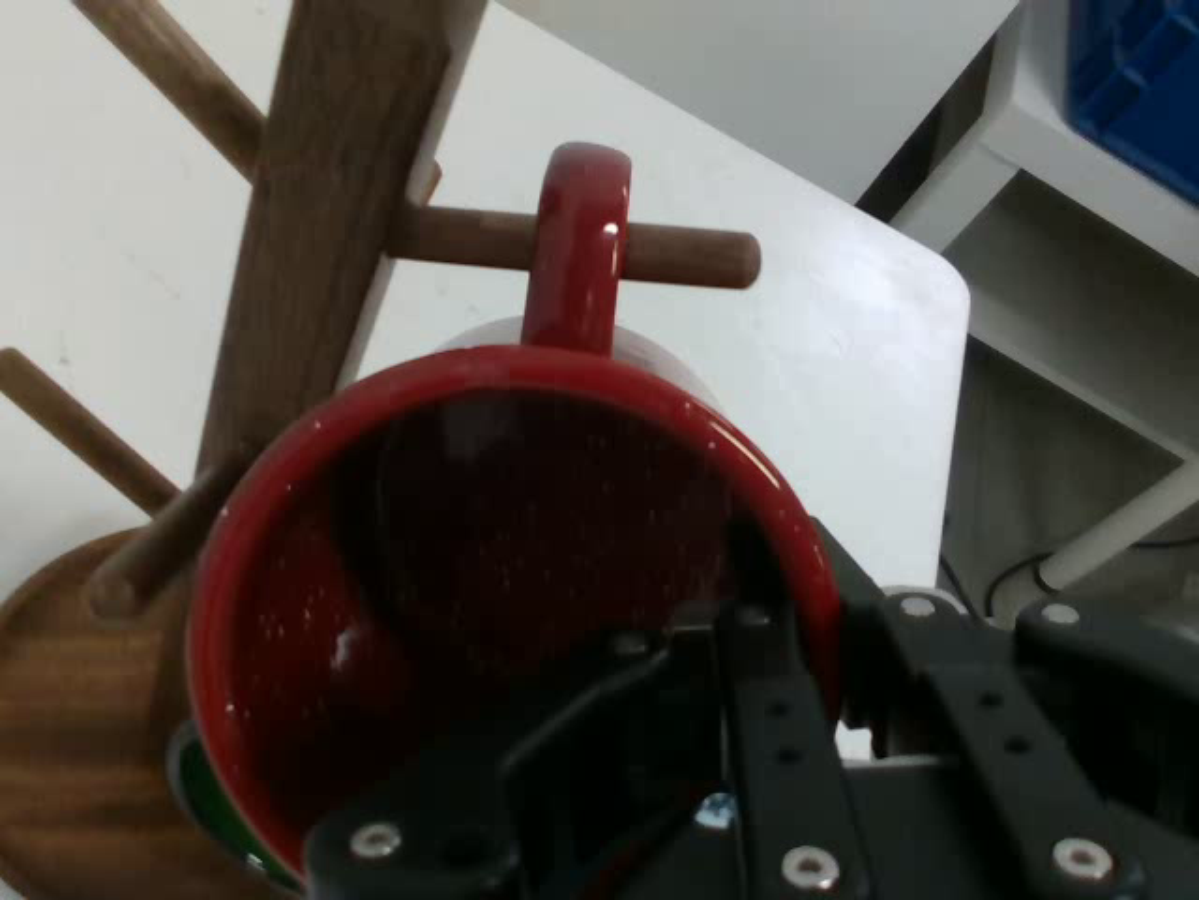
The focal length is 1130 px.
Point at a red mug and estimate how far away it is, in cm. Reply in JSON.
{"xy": [480, 507], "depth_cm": 22.0}
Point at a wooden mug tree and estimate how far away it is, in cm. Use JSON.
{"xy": [340, 167], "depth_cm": 17.3}
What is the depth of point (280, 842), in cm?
16.8
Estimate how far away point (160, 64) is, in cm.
17.1
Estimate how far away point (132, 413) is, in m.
0.44
